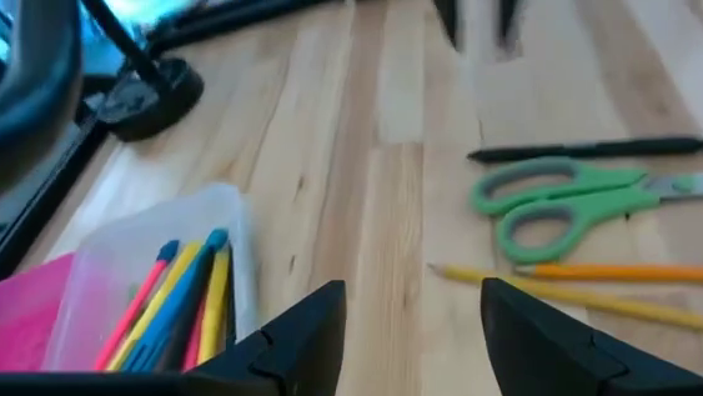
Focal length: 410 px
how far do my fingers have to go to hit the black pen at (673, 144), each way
0.168 m right, 0.021 m up and 0.149 m forward

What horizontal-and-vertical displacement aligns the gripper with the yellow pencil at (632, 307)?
0.116 m right and 0.050 m down

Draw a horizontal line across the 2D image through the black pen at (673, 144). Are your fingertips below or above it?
below

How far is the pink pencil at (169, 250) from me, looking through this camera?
0.315 m

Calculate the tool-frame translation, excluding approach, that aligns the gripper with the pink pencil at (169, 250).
0.175 m left and 0.068 m down

